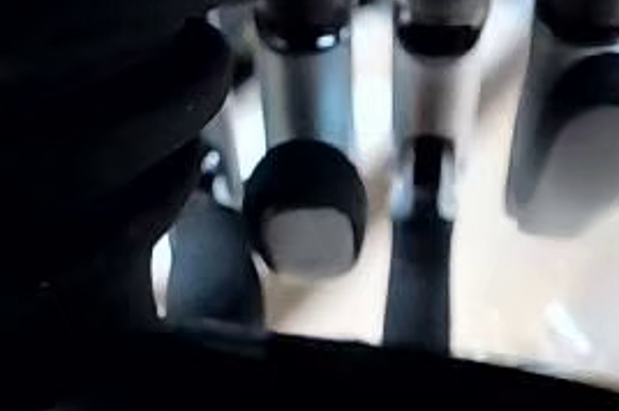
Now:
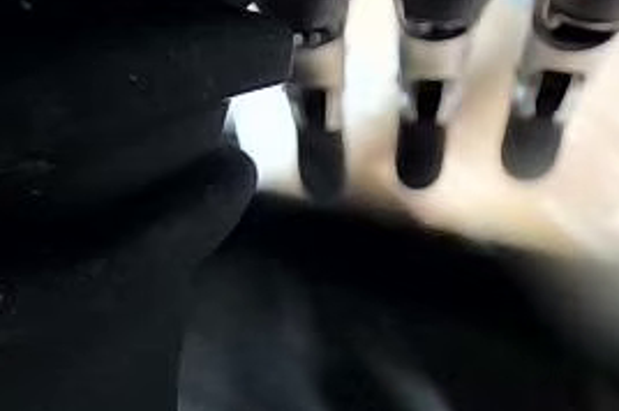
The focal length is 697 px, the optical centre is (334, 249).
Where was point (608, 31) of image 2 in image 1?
on the gripper
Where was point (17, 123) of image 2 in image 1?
on the gripper
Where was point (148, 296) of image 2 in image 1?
on the gripper
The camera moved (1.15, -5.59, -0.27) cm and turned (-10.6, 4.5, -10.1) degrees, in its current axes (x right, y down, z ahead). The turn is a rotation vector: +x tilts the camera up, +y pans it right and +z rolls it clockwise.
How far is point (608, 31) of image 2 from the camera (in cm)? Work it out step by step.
Match in image 1: it moves with the camera, so can't triangulate
Estimated depth ≈ 12.2 cm
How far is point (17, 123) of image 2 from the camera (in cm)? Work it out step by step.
Match in image 1: it moves with the camera, so can't triangulate
Estimated depth ≈ 4.8 cm
